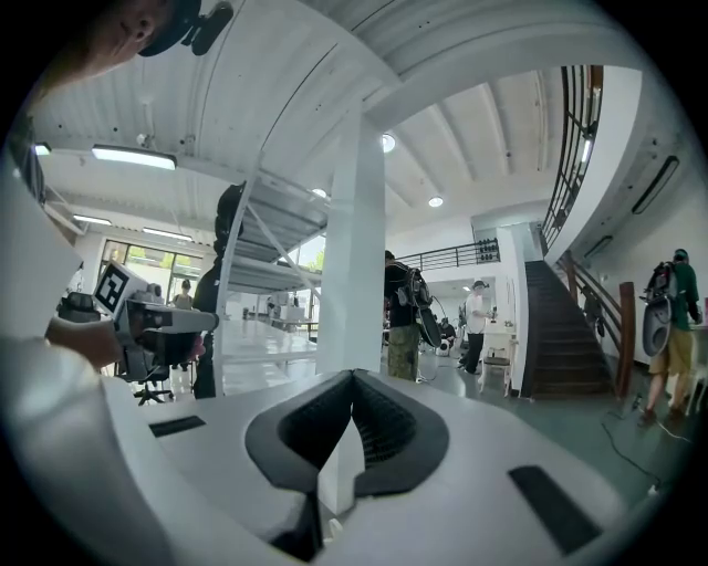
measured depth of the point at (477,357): 227 cm
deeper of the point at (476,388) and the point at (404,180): the point at (404,180)
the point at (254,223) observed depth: 107 cm
